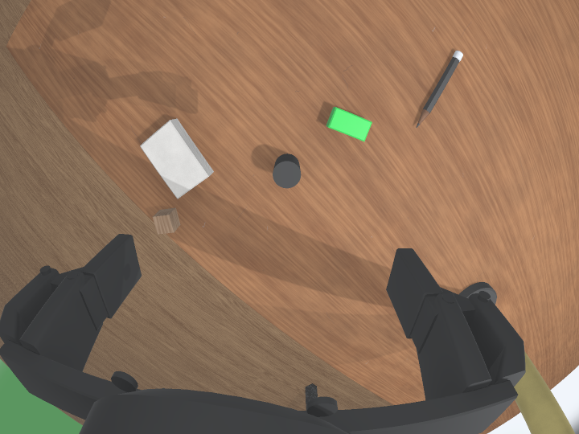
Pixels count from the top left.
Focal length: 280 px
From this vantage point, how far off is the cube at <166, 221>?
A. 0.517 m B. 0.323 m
B.
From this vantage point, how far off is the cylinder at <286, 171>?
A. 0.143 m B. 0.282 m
B.
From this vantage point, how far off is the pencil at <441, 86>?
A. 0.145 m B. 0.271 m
B.
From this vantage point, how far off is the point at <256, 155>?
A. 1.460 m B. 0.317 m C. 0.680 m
B.
